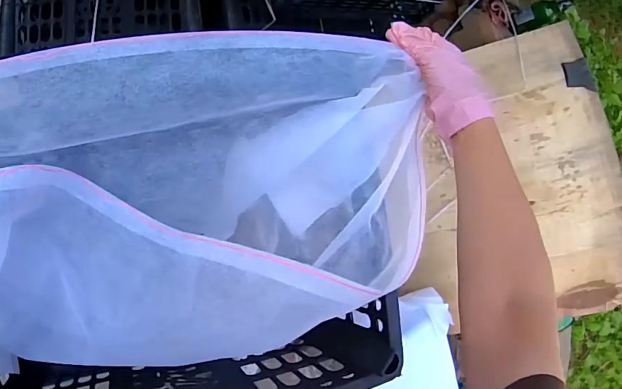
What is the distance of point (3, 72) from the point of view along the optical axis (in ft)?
0.972

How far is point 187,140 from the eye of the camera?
0.431 metres

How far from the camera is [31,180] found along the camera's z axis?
0.314 m

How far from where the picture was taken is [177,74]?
354 millimetres

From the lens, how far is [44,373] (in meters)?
0.506

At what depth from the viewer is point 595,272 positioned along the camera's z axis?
980 millimetres

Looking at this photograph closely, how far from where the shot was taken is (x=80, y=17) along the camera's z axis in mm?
798

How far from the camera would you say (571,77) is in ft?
3.360

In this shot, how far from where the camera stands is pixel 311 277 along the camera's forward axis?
1.202 feet
